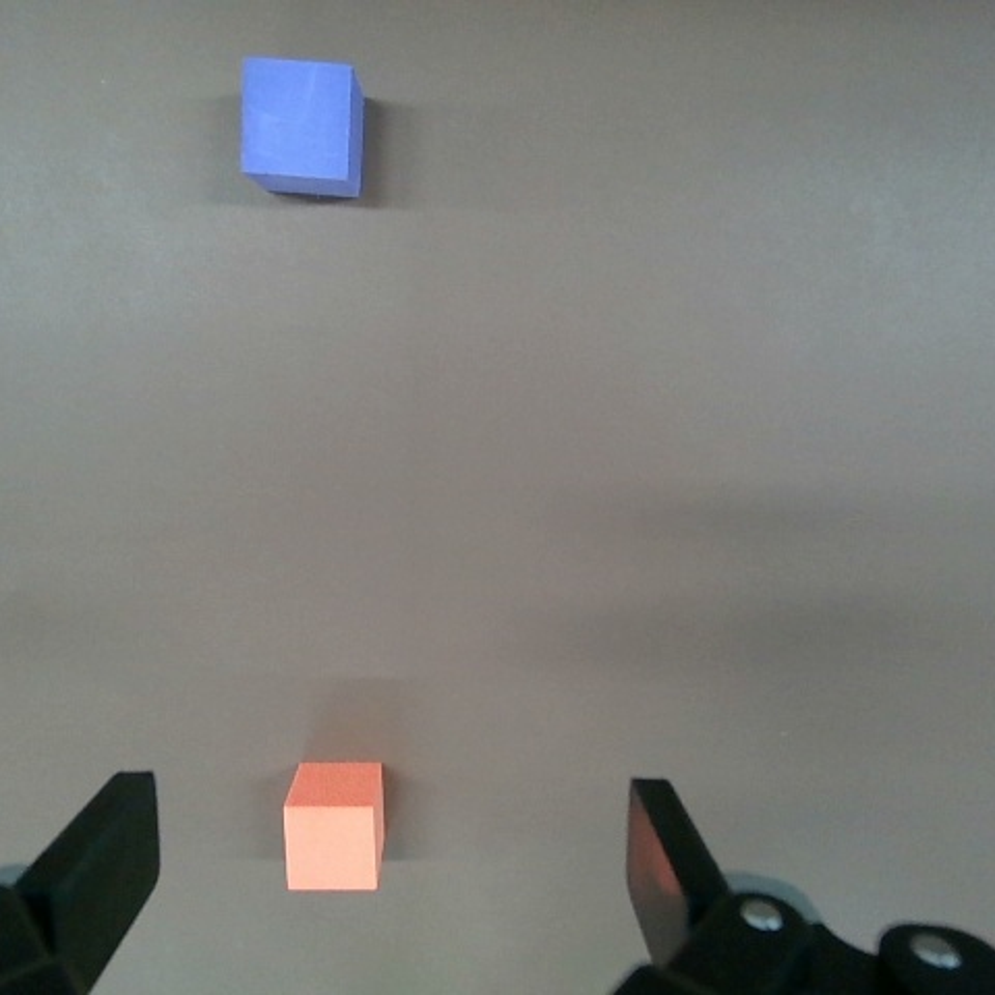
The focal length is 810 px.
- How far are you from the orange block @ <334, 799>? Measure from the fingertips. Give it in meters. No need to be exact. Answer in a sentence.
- The straight-line distance between the gripper tips and the orange block @ <334, 799> is 0.41 metres.
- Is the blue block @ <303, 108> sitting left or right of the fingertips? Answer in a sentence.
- Horizontally, the blue block @ <303, 108> is offset from the gripper to the left.
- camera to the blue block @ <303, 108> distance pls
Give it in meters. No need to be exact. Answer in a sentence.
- The camera's distance to the blue block @ <303, 108> comes out to 0.44 metres.
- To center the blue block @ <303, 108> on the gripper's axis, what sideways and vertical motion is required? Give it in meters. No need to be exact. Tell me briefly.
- Go 0.07 metres left and 0.24 metres up.
